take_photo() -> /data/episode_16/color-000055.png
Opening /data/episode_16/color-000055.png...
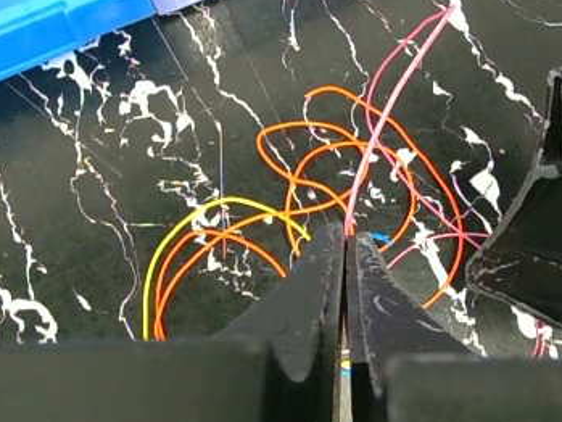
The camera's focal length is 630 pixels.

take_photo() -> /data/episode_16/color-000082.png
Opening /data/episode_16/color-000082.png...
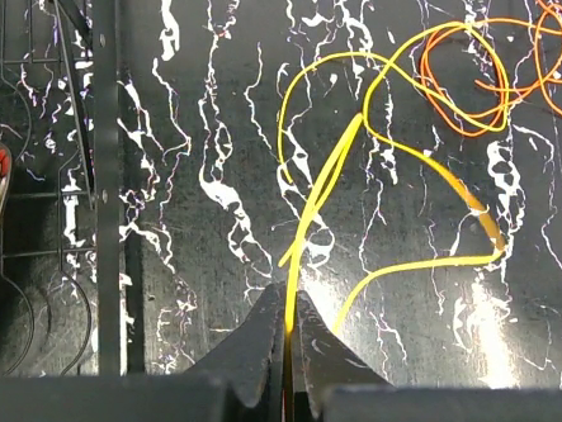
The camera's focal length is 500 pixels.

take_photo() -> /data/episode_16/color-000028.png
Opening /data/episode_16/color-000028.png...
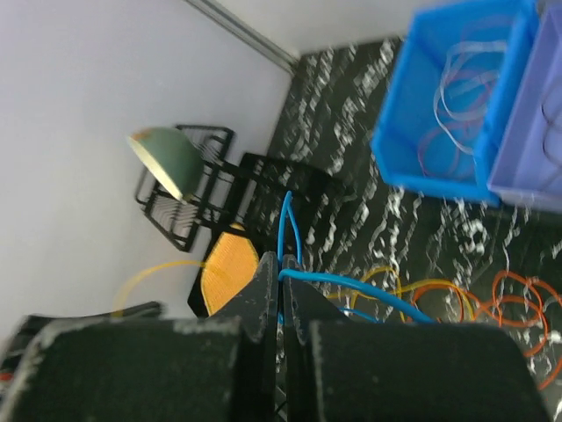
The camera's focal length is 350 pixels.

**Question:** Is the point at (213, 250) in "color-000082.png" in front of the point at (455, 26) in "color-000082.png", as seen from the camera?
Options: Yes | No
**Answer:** Yes

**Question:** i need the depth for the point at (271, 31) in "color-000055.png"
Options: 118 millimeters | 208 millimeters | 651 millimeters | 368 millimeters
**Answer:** 368 millimeters

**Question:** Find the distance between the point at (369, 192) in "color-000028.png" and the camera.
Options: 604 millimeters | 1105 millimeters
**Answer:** 604 millimeters

